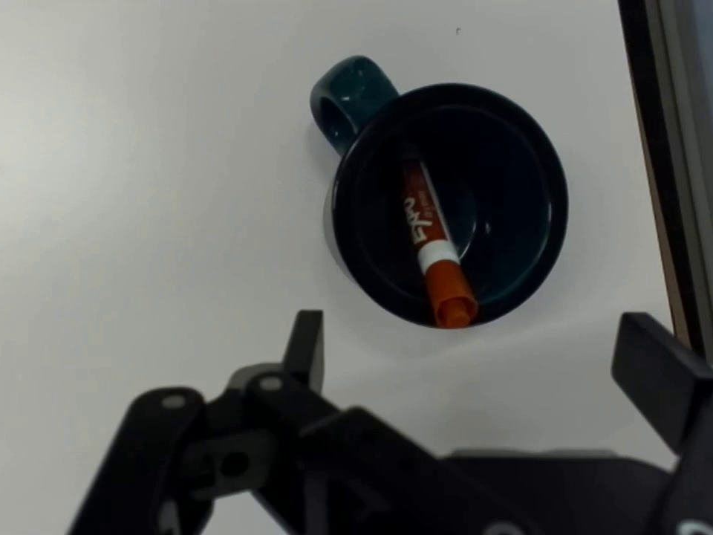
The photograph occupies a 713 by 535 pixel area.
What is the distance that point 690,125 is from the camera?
1.08 m

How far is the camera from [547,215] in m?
0.24

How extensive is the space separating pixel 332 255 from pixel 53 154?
156mm

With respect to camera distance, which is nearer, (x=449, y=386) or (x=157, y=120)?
(x=157, y=120)

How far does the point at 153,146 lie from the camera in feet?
0.97

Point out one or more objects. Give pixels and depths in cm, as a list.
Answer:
- marker (432,237): 24.3 cm

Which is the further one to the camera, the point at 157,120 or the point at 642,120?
the point at 642,120

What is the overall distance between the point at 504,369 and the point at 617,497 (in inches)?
9.95

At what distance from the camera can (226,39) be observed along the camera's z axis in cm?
30.1

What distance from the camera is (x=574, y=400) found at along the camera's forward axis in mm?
340

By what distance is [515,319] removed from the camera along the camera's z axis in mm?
332

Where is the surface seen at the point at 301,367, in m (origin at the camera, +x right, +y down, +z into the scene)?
(-0.013, 0.023, 0.126)

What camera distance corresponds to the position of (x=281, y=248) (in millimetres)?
309

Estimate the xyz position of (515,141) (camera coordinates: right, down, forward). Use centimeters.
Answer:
(7.0, -5.5, 23.8)

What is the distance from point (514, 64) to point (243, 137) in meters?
0.17

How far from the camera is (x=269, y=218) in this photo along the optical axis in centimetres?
30.7

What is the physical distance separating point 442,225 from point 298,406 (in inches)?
6.23

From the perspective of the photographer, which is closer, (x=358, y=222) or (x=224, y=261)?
(x=358, y=222)
